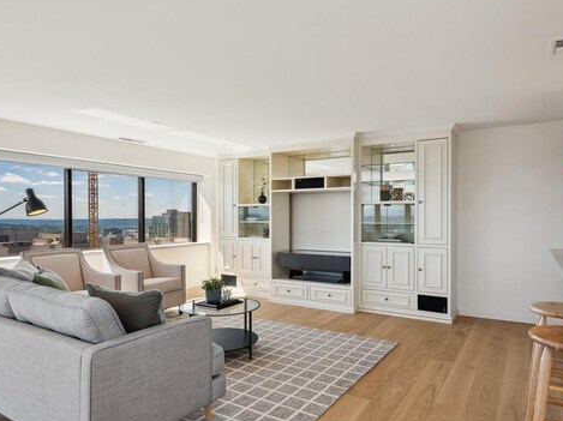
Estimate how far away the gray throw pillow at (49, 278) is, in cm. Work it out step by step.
Edge pixels: (33, 279), (70, 290)
Physical span ~ 26.7 cm
Apparent span = sqrt((70 - 33)**2 + (290 - 279)**2) = 39 px
Focal length ~ 380 px
Distance from the camera = focal length * physical span / apparent span = 380 * 26.7 / 39 = 260.2 cm
